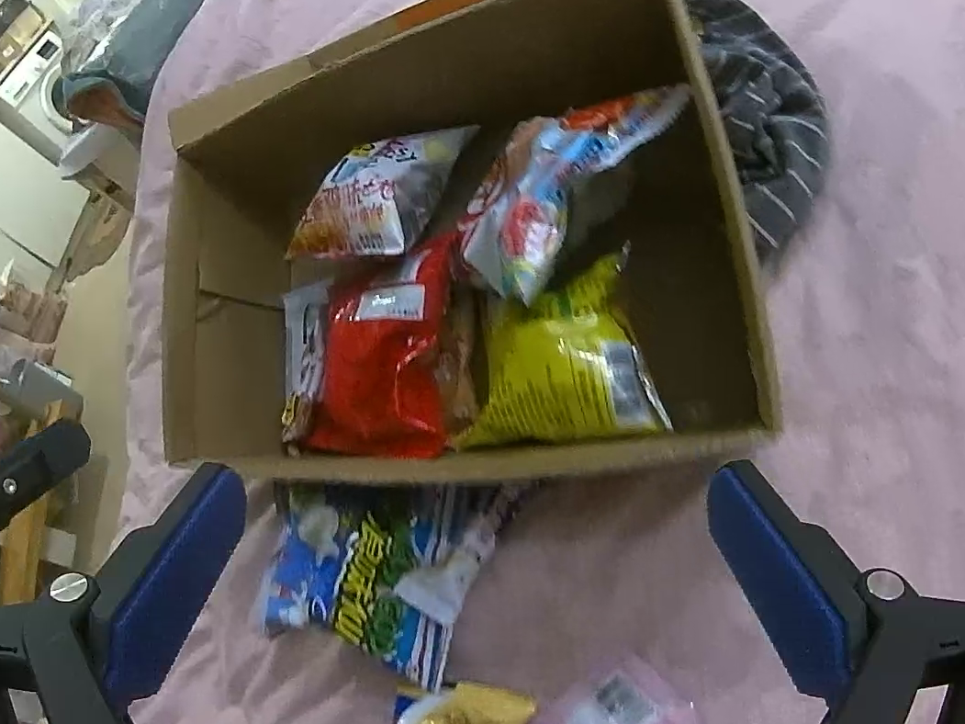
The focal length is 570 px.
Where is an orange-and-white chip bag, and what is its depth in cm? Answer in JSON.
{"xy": [369, 209], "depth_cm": 24.5}
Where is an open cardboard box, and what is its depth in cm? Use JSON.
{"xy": [225, 265], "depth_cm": 31.0}
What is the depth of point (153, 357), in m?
0.42
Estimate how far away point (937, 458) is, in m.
0.17
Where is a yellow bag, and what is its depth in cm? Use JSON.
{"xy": [562, 366], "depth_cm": 21.8}
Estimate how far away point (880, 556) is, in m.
0.17
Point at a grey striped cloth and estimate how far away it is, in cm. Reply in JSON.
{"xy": [776, 126], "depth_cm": 24.5}
